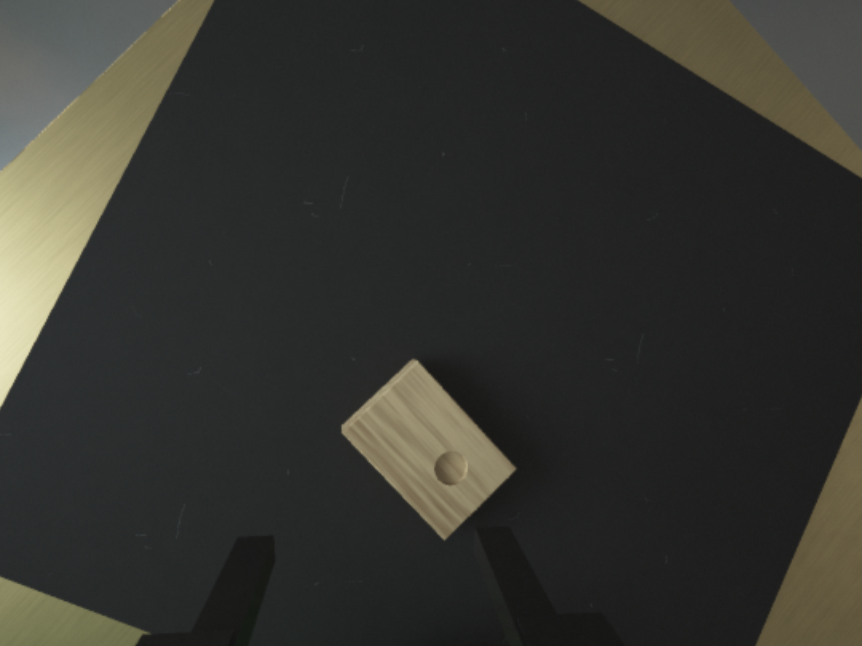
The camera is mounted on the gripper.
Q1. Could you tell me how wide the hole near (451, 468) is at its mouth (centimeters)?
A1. 1.7

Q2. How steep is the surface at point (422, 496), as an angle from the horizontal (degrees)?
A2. 0

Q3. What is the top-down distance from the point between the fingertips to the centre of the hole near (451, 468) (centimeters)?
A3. 4.3

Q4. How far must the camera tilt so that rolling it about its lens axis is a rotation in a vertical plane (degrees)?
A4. 78

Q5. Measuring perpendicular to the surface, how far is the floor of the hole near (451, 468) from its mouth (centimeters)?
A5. 0.3

